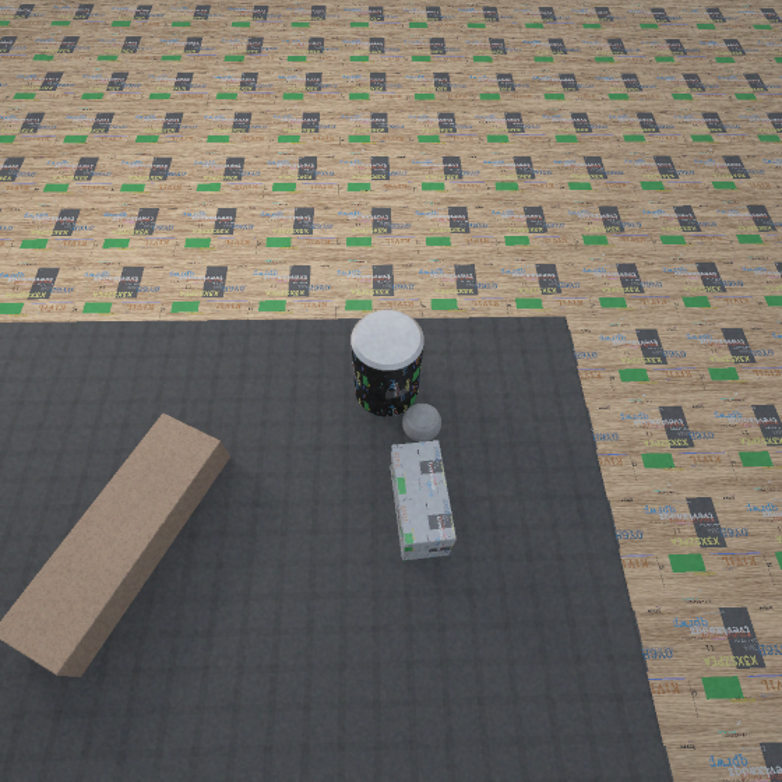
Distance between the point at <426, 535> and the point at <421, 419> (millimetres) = 131
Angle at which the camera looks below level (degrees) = 61
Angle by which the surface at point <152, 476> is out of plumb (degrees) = 90
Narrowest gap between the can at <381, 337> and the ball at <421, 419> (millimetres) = 7
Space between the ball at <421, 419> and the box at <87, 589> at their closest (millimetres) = 191
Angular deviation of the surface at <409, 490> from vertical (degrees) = 90
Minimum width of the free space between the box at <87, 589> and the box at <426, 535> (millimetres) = 176
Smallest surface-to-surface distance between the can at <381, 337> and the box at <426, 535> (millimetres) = 61
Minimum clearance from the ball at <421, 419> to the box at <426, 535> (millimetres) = 20
